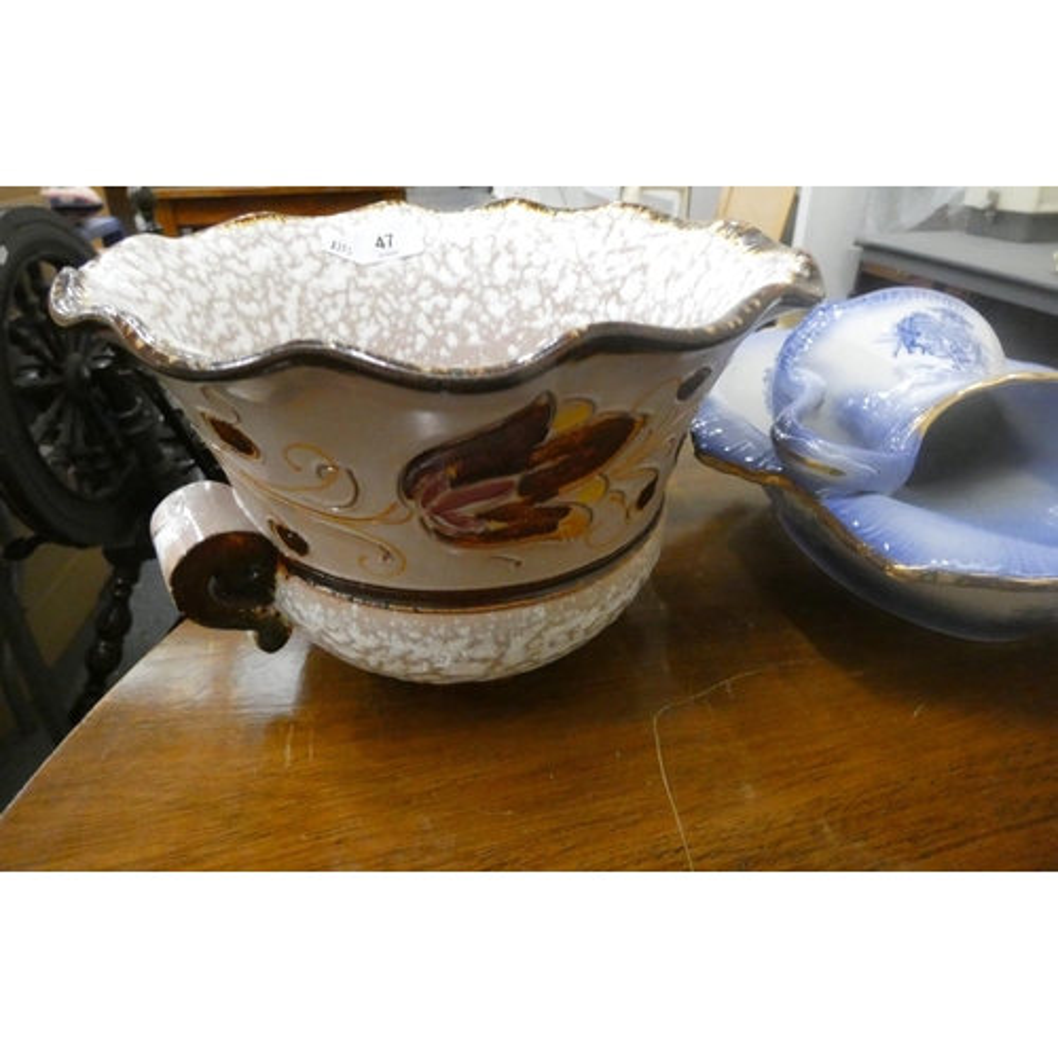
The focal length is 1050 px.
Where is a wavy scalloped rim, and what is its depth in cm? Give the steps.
Pixel: (515, 365)
Opposite edges: (58, 314), (819, 288)
Size in the image = sqrt((819 - 58)^2 + (314 - 288)^2) = 761 px
Actual size: about 28.3 cm
Distance = focal length * actual size / size in the image = 1050 * 28.3 / 761 = 39.0 cm
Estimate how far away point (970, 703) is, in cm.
50.6
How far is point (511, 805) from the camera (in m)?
0.460
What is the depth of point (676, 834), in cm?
45.1
